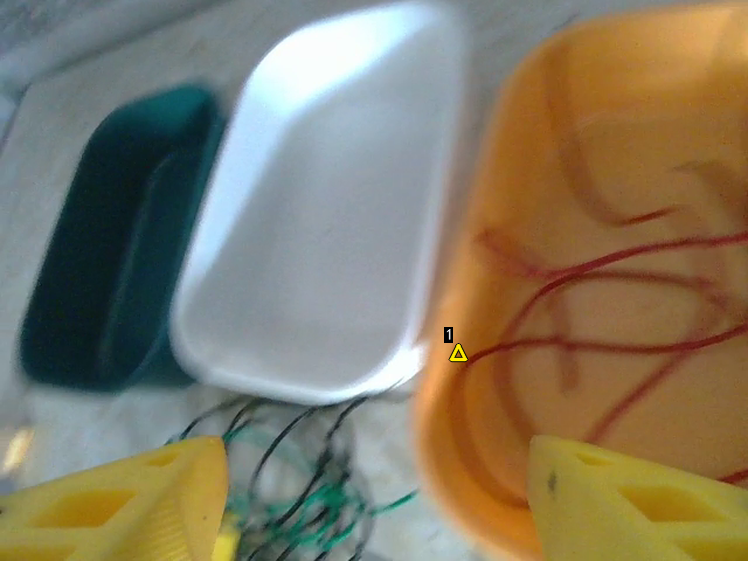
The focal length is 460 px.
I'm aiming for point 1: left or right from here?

To reach point 1, the hand has to go right.

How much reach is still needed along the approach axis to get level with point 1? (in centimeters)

Point 1 lies ahead of the gripper tips, along the gripper axis, by 11.9 cm.

